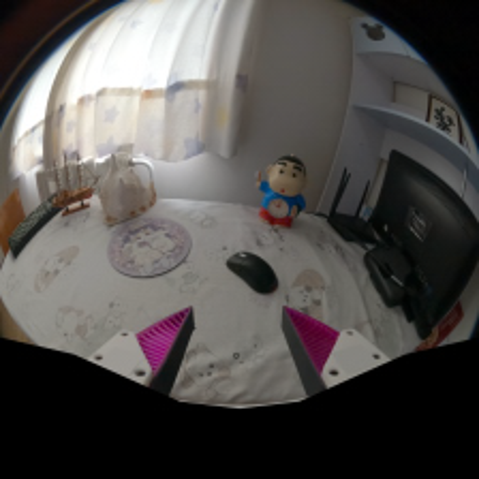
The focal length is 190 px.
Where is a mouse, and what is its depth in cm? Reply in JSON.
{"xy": [253, 270], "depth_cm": 39.0}
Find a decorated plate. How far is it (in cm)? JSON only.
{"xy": [144, 246], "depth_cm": 41.9}
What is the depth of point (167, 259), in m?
0.404
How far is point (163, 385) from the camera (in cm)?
6.7
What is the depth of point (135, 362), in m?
0.067
